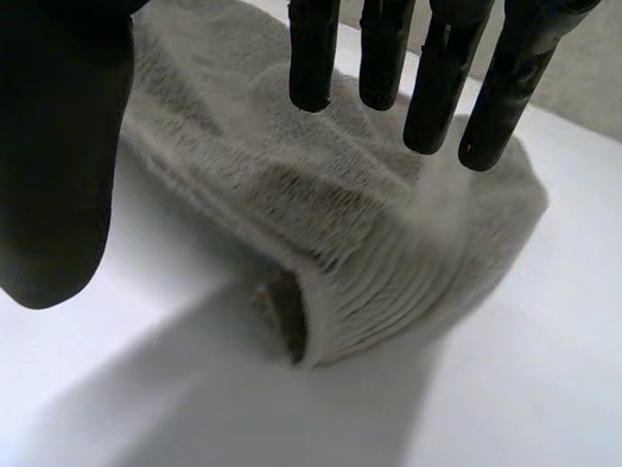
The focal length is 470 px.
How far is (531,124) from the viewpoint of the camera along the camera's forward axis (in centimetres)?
61.4

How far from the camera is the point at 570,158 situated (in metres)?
0.54

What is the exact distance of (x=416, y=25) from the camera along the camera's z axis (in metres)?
0.71

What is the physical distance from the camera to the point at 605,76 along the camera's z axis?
631mm

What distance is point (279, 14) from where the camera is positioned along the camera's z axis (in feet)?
2.35

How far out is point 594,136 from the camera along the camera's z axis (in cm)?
64.4

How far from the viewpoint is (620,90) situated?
2.066 ft

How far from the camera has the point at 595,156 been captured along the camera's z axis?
56.8cm

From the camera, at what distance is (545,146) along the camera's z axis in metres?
0.56
